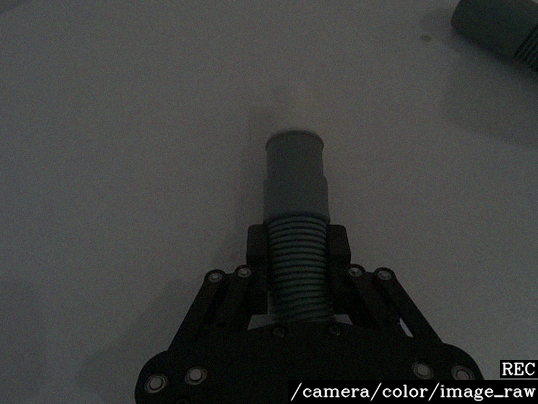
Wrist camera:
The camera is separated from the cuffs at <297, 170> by 6 inches.
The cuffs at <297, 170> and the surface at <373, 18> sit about 4 inches from each other.
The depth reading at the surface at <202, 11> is 7 inches.
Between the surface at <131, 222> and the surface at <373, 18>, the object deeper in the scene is the surface at <373, 18>.
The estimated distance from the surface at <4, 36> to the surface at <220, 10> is 3 inches.
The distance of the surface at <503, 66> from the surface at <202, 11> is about 6 inches.
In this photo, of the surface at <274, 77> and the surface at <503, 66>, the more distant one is the surface at <503, 66>.
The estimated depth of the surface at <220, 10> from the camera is 7 inches.
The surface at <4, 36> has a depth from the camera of 6 inches.
